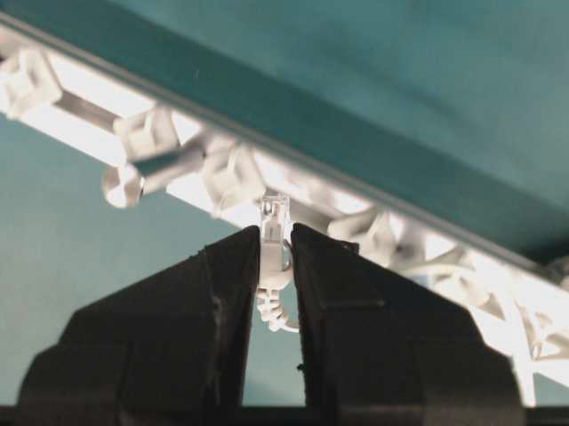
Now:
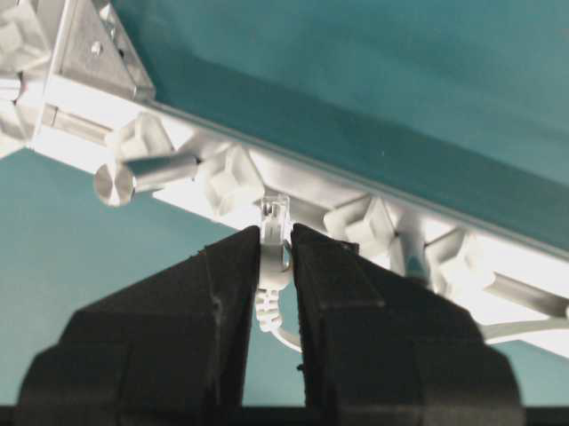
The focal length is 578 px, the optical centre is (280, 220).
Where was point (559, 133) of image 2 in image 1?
[359, 64]
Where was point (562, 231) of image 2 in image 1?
[356, 159]
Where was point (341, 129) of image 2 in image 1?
[161, 43]
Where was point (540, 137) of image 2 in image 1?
[342, 66]
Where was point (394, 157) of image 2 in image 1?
[208, 75]
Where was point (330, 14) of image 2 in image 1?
out of view
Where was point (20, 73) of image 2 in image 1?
out of view
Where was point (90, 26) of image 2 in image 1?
out of view
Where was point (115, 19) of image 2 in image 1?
out of view
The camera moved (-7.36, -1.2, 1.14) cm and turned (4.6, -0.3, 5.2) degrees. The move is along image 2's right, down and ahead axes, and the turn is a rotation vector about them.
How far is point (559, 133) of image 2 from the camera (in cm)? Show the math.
Same point in image 1: (359, 64)
Lens distortion: small
Corrected for the turn = (359, 64) rotated by (-4.6, 0.3, -5.2) degrees = (348, 106)
Parallax in x = 348 - 559 = -211 px
Pixels from centre = 348 - 280 = 68 px
Depth = (focal length * move right - pixels from centre * move ahead) / parallax = (578 * (-7.36) - 68 * 1.14) / (-211) = (-4254.08 - 77.52) / (-211) = -4331.6 / (-211) = 20.5 cm
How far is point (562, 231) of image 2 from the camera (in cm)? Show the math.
Same point in image 1: (356, 159)
Lens distortion: small
Corrected for the turn = (356, 159) rotated by (-4.6, 0.3, -5.2) degrees = (355, 199)
Parallax in x = 355 - 562 = -207 px
Pixels from centre = 355 - 280 = 75 px
Depth = (focal length * move right - pixels from centre * move ahead) / parallax = (578 * (-7.36) - 75 * 1.14) / (-207) = (-4254.08 - 85.5) / (-207) = -4339.58 / (-207) = 21.0 cm
